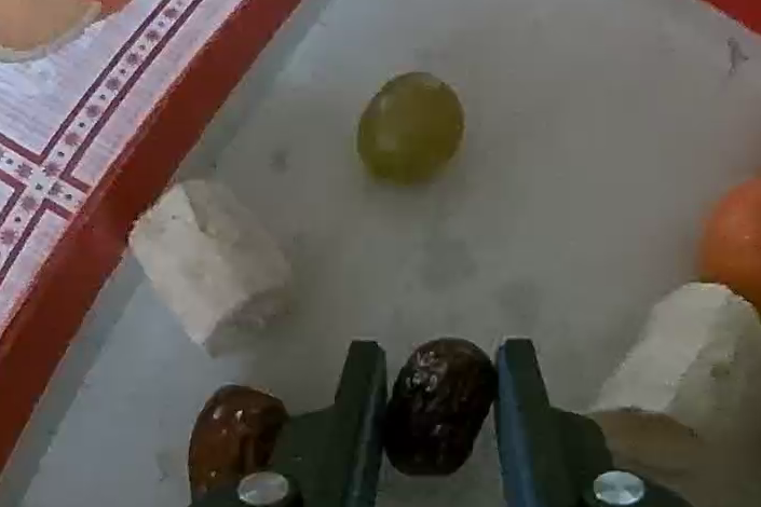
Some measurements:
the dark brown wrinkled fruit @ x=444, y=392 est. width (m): 0.016
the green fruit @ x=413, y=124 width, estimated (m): 0.027
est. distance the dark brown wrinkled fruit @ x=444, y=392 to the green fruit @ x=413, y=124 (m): 0.061
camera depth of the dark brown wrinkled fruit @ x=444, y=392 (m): 0.110
